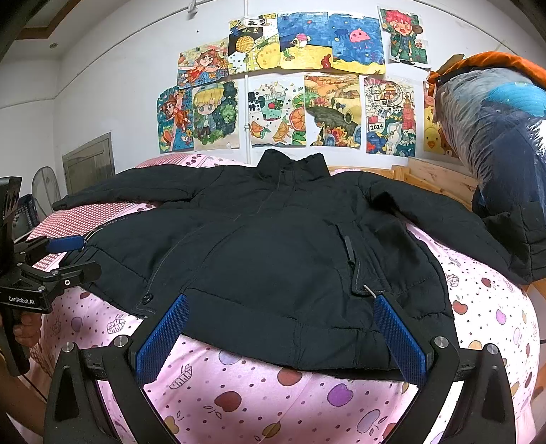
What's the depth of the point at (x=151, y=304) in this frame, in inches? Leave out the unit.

6.9

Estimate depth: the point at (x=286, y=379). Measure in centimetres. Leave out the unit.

13.6

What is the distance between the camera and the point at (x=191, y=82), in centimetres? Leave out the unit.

93.8

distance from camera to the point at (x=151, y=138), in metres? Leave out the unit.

1.100

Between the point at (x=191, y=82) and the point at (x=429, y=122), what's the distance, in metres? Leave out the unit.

1.221

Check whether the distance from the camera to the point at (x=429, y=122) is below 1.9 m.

Yes

